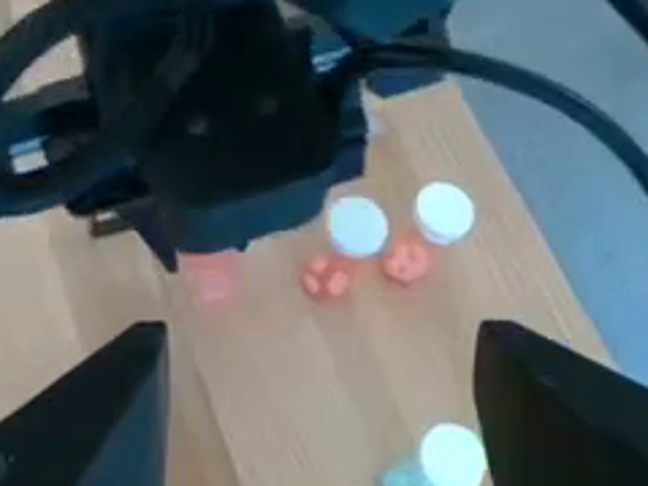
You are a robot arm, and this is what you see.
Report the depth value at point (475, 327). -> 17.3 in
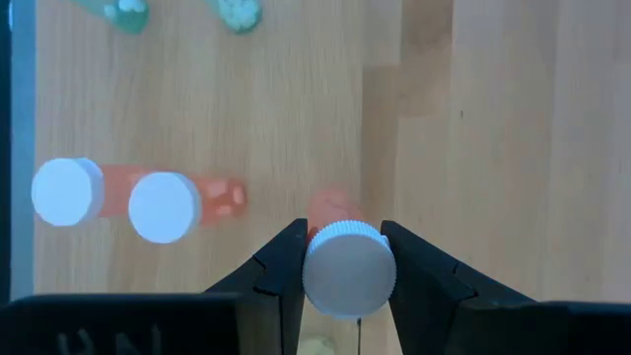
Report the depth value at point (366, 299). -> 3.3 in
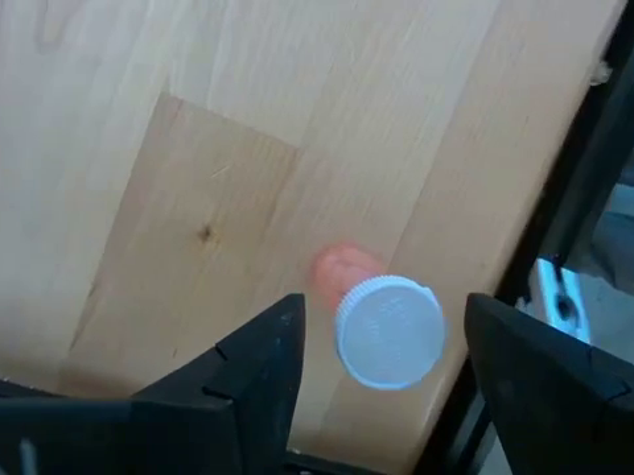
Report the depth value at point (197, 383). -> 2.5 in
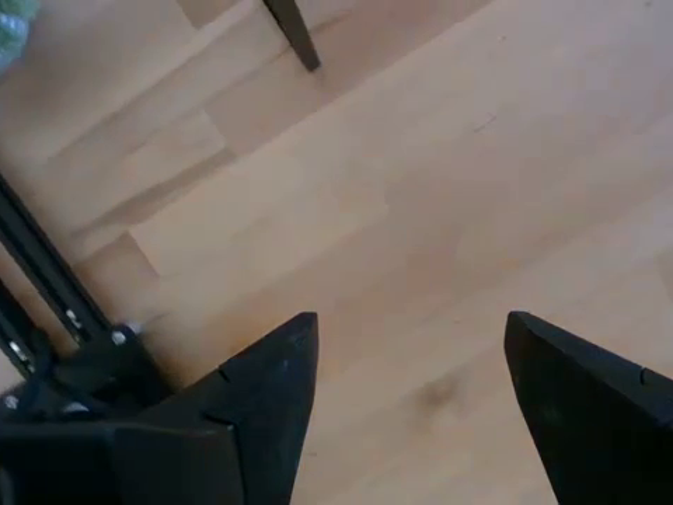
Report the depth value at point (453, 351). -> 14.9 in
